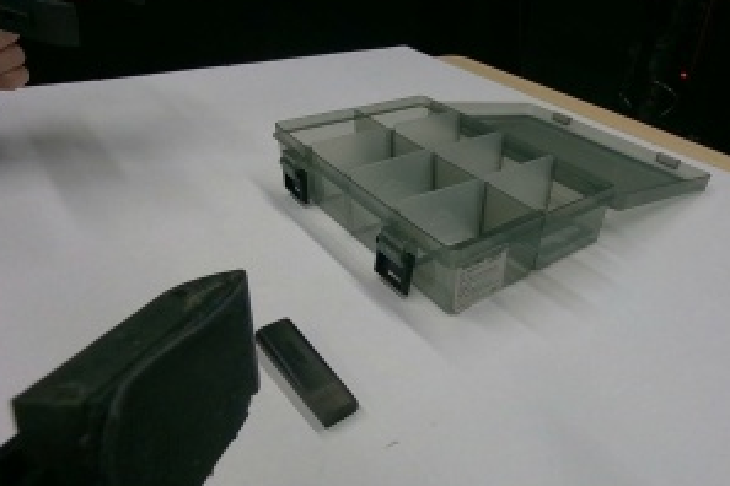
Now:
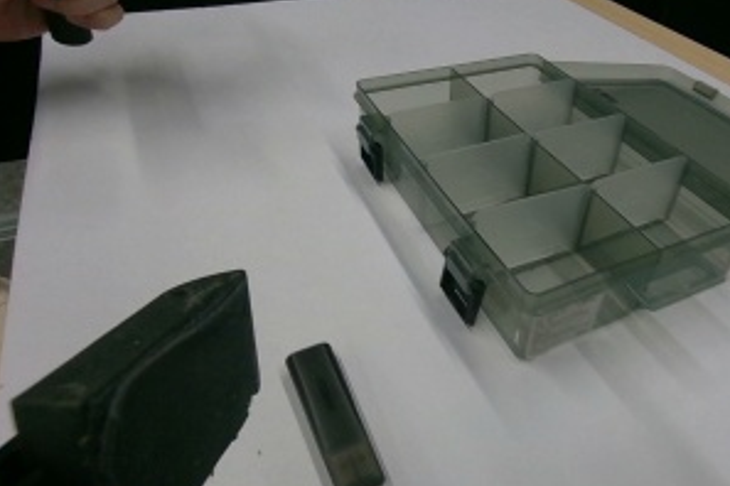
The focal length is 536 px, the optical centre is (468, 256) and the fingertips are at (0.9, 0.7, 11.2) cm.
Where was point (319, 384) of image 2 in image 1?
[288, 346]
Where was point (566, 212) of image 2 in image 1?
[468, 200]
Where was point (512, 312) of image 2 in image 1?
[437, 280]
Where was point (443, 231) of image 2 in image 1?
[369, 233]
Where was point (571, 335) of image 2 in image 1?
[487, 291]
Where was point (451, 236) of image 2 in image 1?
[378, 229]
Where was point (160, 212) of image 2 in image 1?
[101, 246]
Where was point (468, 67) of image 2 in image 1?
[369, 108]
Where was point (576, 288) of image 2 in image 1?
[487, 244]
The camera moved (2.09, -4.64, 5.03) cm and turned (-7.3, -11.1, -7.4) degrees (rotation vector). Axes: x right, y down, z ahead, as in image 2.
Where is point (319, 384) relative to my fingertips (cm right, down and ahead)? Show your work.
In image 1: (288, 346)
Lens distortion: small
Without the rotation = (288, 346) rotated by (7.3, 11.1, 7.4) degrees = (394, 258)
Parallax in y = 258 - 384 = -126 px
Pixels from centre = 258 - 256 = 2 px
Depth = (focal length × move down - pixels from centre × move ahead) / parallax = (536 × (-4.64) - 2 × 5.03) / (-126) = (-2487.04 - 10.06) / (-126) = -2497.1 / (-126) = 19.8 cm
Right of the camera = (x - centre x) × depth / focal length = (319 - 468) × 19.8 / 536 = -5.5 cm
Down from the camera = (y - centre y) × depth / focal length = (384 - 256) × 19.8 / 536 = 4.7 cm
From the fingertips = (right, down, depth) - fingertips = (-5.5, 4.7, 19.8) - (0.9, 0.7, 11.2) = (-6.4, 4.0, 8.6) cm
Between the fingers? no
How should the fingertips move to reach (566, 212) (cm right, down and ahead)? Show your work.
In image 1: (468, 200)
Lens distortion: small
Without the rotation = (468, 200) rotated by (7.3, 11.1, 7.4) degrees = (586, 135)
Parallax in y = 135 - 212 = -77 px
Pixels from centre = 135 - 256 = -121 px
Depth = (focal length × move down - pixels from centre × move ahead) / parallax = (536 × (-4.64) - (-121) × 5.03) / (-77) = (-2487.04 - (-608.63)) / (-77) = -1878.41 / (-77) = 24.4 cm
Right of the camera = (x - centre x) × depth / focal length = (566 - 468) × 24.4 / 536 = 4.5 cm
Down from the camera = (y - centre y) × depth / focal length = (212 - 256) × 24.4 / 536 = -2.0 cm
From the fingertips = (right, down, depth) - fingertips = (4.5, -2.0, 24.4) - (0.9, 0.7, 11.2) = (3.6, -2.7, 13.2) cm
Between the fingers? no
